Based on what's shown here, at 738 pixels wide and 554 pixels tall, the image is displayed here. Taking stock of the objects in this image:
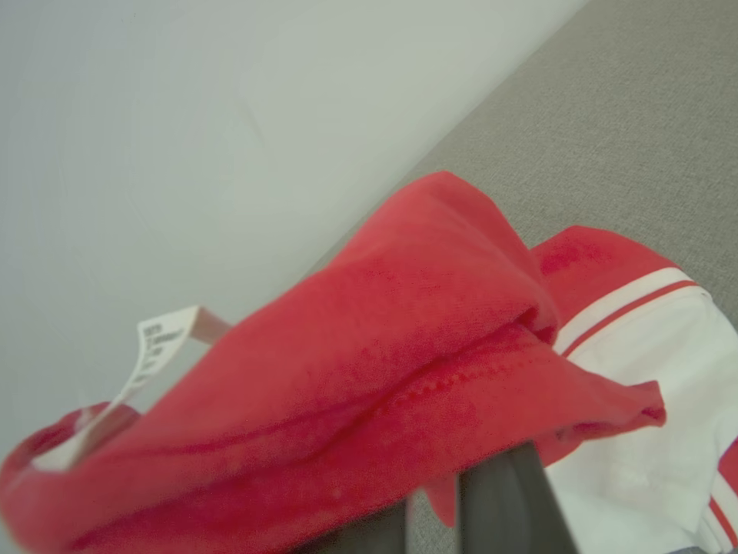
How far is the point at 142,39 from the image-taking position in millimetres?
298

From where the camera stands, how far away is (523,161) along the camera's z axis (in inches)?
9.56

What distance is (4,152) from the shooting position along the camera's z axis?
30.0 centimetres

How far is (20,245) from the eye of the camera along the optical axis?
13.42 inches

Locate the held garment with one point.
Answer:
(384,361)

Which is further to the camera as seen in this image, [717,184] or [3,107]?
[3,107]

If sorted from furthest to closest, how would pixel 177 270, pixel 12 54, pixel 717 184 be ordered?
pixel 177 270
pixel 12 54
pixel 717 184

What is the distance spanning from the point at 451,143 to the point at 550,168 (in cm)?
8.9

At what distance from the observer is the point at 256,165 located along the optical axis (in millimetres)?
397

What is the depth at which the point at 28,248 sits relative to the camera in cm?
34.5

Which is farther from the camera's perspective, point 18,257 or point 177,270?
point 177,270

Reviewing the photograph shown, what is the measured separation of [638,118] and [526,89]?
95 mm

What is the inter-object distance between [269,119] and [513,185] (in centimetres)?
25.3

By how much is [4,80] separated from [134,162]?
9.5 centimetres

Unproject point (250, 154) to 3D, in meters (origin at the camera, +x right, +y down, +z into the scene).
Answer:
(-0.116, -0.122, 0.387)

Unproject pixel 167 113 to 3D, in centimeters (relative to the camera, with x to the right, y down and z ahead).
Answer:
(-16.8, -13.8, 33.5)

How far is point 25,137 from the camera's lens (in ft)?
0.99

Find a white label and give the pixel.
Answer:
(154, 347)

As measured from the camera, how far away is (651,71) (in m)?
0.23
